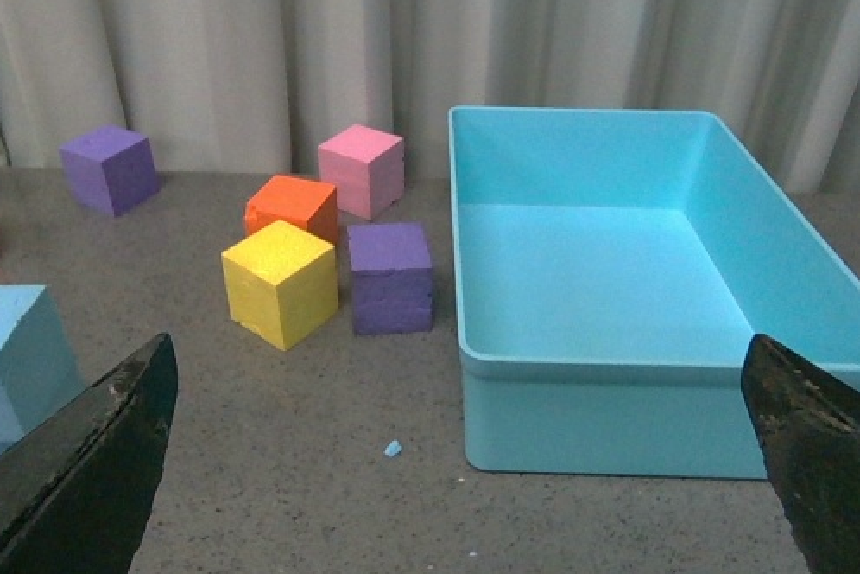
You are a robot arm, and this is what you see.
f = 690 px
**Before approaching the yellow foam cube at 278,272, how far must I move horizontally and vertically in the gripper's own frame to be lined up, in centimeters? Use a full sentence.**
The sideways and vertical offset from the gripper's axis to the yellow foam cube at 278,272 is 8.6 cm to the left and 21.2 cm down.

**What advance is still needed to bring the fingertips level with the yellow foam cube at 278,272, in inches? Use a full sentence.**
For the fingertips to be even with the yellow foam cube at 278,272, the arm must advance 12.2 in.

